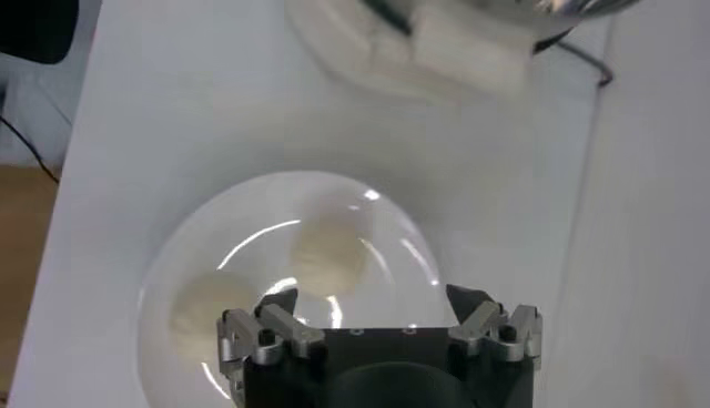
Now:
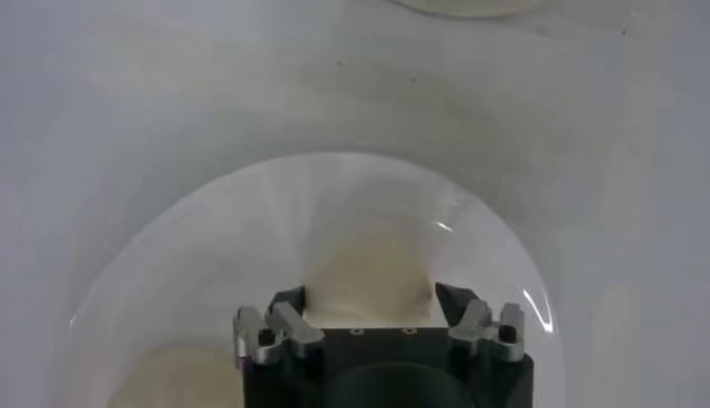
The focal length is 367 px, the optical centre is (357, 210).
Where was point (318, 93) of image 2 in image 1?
[311, 131]
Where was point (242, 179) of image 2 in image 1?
[263, 179]
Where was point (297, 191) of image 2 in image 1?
[294, 189]
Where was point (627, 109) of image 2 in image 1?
[505, 155]
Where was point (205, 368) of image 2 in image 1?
[228, 293]
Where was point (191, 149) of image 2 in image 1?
[231, 158]
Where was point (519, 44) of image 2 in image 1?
[439, 110]
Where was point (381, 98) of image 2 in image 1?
[349, 136]
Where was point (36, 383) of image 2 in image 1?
[125, 292]
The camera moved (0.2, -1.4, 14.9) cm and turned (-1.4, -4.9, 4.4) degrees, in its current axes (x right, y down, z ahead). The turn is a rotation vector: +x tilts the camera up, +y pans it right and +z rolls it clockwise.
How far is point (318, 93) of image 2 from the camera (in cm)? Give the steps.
Match in image 1: (311, 131)
Lens distortion: small
Without the rotation = (311, 131) rotated by (1.4, 4.9, -4.4) degrees = (336, 125)
Parallax in y = 125 - 93 = 32 px
Pixels from centre = 125 - 210 = -85 px
Depth = (focal length * move down - pixels from centre * move ahead) / parallax = (367 * (-1.4) - (-85) * 14.9) / 32 = (-513.8 - (-1266.5)) / 32 = 752.7 / 32 = 23.5 cm
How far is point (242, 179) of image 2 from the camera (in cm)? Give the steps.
Match in image 1: (263, 179)
Lens distortion: small
Without the rotation = (263, 179) rotated by (1.4, 4.9, -4.4) degrees = (293, 177)
Parallax in x = 293 - 242 = 51 px
Pixels from centre = 293 - 357 = -64 px
Depth = (focal length * move right - pixels from centre * move ahead) / parallax = (367 * 0.2 - (-64) * 14.9) / 51 = (73.4 - (-953.6)) / 51 = 1027 / 51 = 20.1 cm
